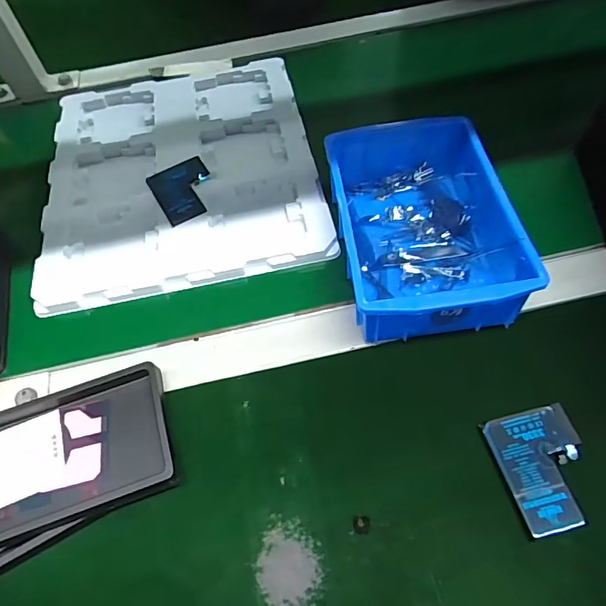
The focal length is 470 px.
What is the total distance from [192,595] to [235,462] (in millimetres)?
84

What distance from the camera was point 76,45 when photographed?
830 millimetres

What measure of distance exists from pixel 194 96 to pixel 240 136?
95 millimetres

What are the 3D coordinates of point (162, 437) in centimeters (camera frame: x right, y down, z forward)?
(-9.7, 9.3, 32.7)

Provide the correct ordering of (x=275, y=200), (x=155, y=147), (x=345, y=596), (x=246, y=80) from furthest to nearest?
(x=246, y=80) > (x=155, y=147) > (x=275, y=200) > (x=345, y=596)

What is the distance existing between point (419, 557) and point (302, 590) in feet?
0.25

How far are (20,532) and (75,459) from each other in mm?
54

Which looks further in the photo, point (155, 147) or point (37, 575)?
point (155, 147)

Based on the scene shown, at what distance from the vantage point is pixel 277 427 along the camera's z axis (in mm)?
350

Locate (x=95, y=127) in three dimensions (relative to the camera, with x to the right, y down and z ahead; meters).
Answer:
(-0.251, -0.212, 0.573)

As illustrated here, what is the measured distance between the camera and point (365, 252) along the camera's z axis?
0.43 meters

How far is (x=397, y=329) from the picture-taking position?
36.4 centimetres

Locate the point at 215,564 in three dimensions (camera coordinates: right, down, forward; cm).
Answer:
(-5.6, 16.8, 30.4)

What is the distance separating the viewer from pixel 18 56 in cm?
57.9

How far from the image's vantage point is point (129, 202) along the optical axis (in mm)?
487

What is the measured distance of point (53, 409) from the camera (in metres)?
0.36

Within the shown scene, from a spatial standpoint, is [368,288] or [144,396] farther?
[368,288]

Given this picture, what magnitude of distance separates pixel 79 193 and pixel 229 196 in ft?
0.54

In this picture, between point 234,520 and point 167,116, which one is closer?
point 234,520

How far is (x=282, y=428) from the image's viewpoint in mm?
349

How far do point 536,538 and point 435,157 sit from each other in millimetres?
332

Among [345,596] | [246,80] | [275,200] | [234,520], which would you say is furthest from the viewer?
[246,80]

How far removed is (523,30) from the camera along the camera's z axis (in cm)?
61.3
